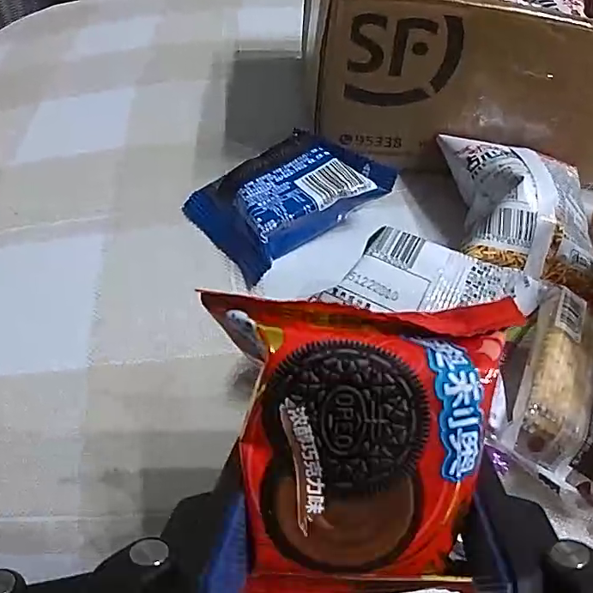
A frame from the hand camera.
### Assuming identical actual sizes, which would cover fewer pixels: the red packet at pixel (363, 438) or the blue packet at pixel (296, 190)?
the blue packet

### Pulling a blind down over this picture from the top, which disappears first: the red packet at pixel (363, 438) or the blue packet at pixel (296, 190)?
the blue packet

